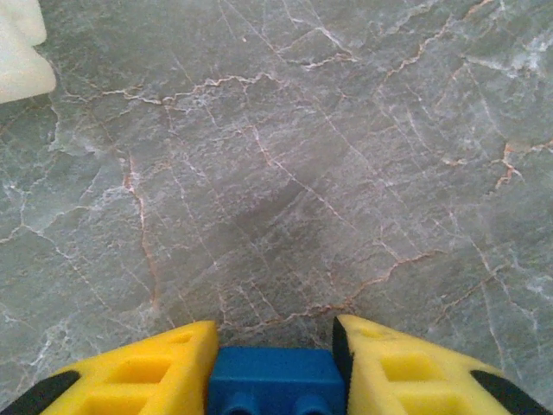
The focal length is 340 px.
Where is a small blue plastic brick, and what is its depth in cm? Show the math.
Pixel: (254, 380)
Endpoints: (210, 381), (342, 381)
Apparent size = 342 - 210 = 132 px
Physical size ≈ 3.0 cm
Depth = focal length * physical size / apparent size = 340 * 3.0 / 132 = 7.7 cm
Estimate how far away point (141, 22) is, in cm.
9.8
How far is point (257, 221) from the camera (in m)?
0.097
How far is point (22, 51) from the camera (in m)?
0.065
